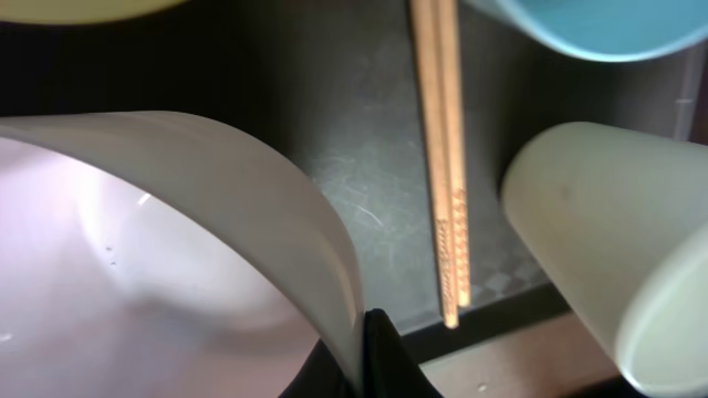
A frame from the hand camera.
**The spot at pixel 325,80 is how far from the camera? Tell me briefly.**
13.0 cm or so.

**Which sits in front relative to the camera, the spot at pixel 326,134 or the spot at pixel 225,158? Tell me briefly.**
The closer one is the spot at pixel 225,158.

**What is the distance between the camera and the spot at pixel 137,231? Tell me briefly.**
Approximately 13.2 cm.

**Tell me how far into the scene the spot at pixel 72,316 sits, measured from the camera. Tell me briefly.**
About 12.1 cm.

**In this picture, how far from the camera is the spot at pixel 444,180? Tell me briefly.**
Roughly 15.8 cm.

